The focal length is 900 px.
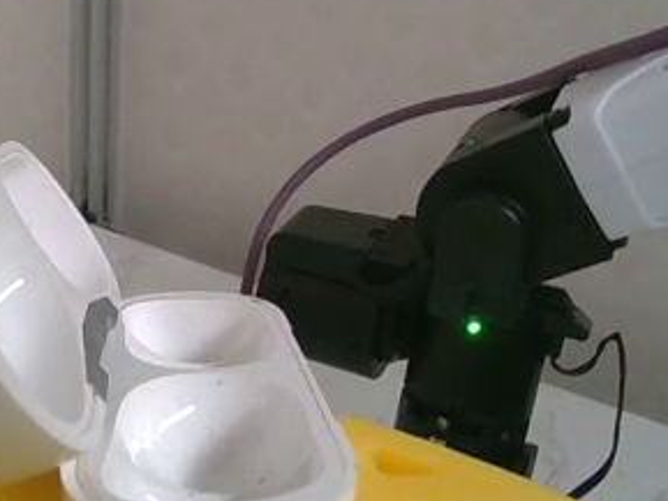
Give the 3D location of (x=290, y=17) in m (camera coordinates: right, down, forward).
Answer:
(-0.037, -0.193, 0.740)

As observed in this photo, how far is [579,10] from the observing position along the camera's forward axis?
0.66 meters

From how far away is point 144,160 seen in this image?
33.68 inches

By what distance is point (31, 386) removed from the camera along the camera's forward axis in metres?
0.06

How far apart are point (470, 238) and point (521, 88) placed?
0.08 meters

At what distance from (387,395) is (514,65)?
10.29 inches

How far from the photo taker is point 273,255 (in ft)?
1.34

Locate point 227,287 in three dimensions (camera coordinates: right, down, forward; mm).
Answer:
(-91, 31, 764)

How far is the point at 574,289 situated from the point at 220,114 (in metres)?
0.33

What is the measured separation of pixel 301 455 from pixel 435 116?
677mm

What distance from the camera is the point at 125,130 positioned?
0.85 m

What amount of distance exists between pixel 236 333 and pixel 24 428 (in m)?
0.04

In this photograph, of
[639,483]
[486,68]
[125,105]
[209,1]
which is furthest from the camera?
[125,105]

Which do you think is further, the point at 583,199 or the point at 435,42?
the point at 435,42

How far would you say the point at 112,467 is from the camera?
63 millimetres

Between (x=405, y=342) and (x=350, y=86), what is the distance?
1.239 feet

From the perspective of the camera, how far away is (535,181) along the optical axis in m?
0.34

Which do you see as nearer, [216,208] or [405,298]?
[405,298]

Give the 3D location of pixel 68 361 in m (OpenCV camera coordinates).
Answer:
(-0.022, 0.009, 0.072)

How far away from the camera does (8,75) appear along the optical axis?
2.376 ft

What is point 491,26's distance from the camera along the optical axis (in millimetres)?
685

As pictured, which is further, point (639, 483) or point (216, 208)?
point (216, 208)

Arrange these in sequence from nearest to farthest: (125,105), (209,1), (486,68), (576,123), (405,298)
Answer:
(576,123)
(405,298)
(486,68)
(209,1)
(125,105)
